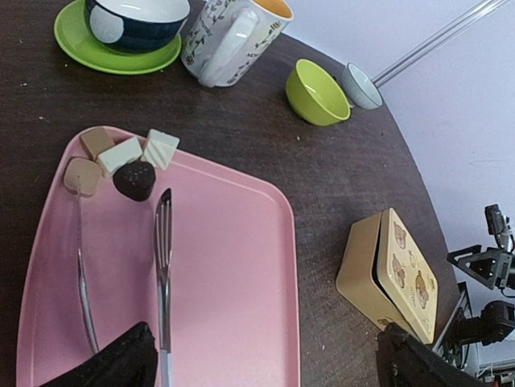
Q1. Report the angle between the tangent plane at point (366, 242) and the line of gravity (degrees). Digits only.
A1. 2

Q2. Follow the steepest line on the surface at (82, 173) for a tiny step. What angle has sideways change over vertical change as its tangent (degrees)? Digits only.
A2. 80

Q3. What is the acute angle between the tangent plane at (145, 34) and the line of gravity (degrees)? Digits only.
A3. 3

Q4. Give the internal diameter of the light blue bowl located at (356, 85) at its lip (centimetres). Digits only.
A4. 10.2

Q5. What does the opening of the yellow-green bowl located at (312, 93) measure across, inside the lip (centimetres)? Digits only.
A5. 10.5

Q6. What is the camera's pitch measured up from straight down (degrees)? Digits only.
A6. 44

